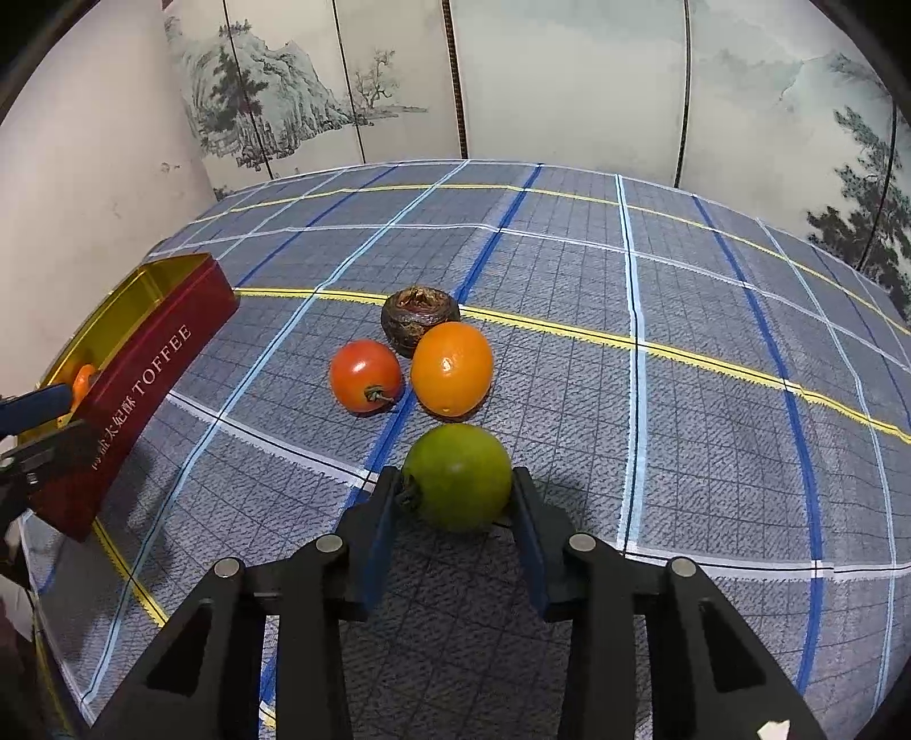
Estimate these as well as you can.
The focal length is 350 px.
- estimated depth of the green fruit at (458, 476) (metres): 0.10
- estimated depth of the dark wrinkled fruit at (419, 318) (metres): 0.16
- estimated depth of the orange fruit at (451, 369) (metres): 0.13
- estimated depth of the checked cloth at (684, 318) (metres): 0.18
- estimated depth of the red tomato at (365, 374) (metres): 0.14
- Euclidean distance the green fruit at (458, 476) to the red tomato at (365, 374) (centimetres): 6
